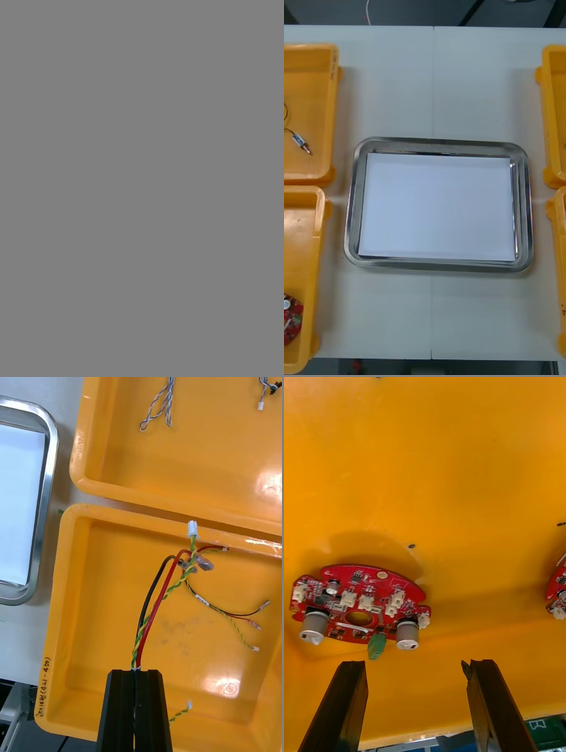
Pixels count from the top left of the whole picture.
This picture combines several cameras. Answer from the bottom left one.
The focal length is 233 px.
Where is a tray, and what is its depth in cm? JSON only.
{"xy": [50, 441], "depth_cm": 27.4}
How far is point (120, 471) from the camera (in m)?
0.303
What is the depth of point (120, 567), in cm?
33.0
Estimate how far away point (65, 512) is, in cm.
25.3
